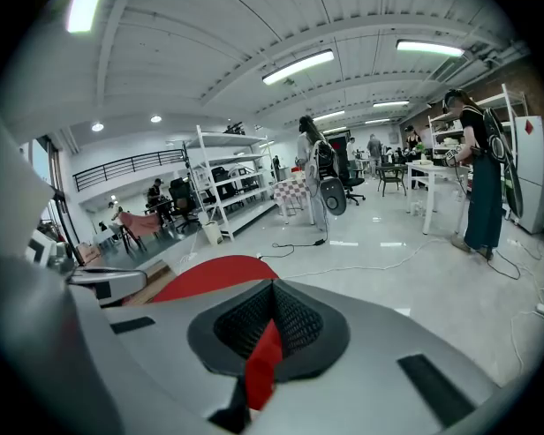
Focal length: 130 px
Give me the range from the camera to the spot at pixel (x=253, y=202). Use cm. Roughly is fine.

Estimated at 375 cm.

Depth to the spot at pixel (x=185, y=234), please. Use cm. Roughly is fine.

227 cm or so.

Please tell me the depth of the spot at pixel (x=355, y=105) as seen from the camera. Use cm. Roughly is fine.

It's 322 cm away.

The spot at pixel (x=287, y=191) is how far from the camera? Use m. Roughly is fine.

I'd estimate 2.06 m.

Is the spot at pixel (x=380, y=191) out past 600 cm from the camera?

No.

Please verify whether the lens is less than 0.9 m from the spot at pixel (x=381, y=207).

No.

